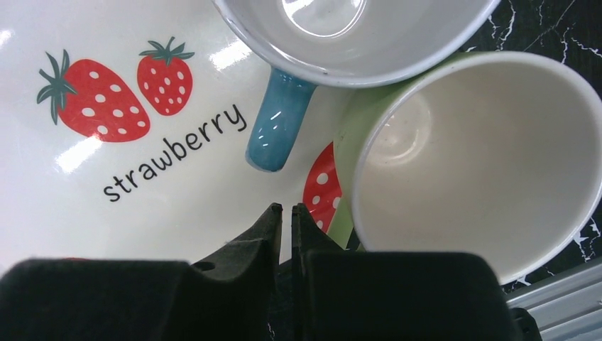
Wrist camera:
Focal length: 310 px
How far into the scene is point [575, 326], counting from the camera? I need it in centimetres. 26.2 centimetres
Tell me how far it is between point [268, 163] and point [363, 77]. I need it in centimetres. 4.5 centimetres
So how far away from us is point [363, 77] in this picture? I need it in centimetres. 8.3 centimetres
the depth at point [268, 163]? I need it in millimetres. 110 millimetres
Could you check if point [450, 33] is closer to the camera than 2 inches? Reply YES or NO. NO
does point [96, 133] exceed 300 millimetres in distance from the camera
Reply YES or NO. NO
